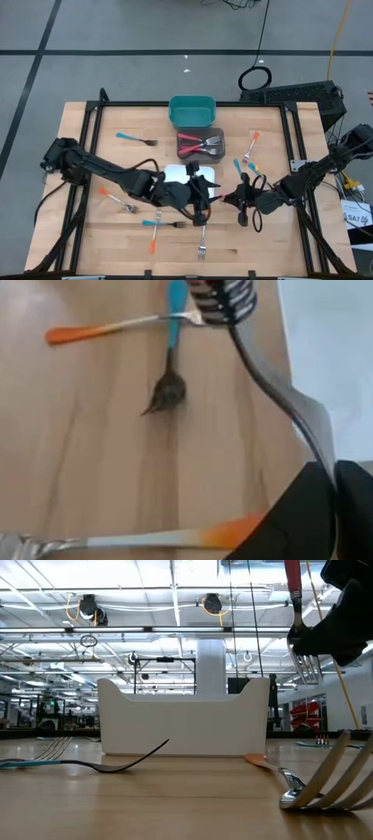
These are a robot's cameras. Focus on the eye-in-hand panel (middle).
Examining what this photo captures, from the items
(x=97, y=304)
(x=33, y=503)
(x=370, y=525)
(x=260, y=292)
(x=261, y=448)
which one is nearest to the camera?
(x=370, y=525)

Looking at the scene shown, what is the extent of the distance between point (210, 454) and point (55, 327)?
200 mm

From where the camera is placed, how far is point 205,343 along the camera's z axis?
333mm

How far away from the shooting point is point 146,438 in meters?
0.288

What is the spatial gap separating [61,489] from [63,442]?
0.037 meters

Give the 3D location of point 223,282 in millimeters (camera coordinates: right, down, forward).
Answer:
(6, -21, 69)

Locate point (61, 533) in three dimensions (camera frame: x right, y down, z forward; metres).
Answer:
(-0.063, 0.059, 0.262)

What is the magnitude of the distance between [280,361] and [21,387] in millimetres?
188

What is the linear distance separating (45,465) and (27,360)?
4.54 inches

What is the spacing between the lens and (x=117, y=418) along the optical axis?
12.10 inches

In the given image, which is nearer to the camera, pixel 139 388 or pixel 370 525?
pixel 370 525

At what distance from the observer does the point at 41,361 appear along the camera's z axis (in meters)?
0.374

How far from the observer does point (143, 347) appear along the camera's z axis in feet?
1.149

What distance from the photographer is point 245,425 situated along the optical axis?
0.889ft

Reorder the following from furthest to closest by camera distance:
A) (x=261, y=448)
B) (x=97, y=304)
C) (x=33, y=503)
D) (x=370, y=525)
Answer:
(x=97, y=304)
(x=33, y=503)
(x=261, y=448)
(x=370, y=525)

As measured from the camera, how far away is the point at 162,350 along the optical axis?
1.120ft

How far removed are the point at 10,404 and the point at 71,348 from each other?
6.0 cm

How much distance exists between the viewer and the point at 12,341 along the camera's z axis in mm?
406

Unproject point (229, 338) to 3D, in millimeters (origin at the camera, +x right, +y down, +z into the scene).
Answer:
(31, -58, 329)

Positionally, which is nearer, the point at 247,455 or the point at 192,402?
the point at 247,455

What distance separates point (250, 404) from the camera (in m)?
0.281

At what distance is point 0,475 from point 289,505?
0.849ft

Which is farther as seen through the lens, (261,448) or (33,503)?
(33,503)
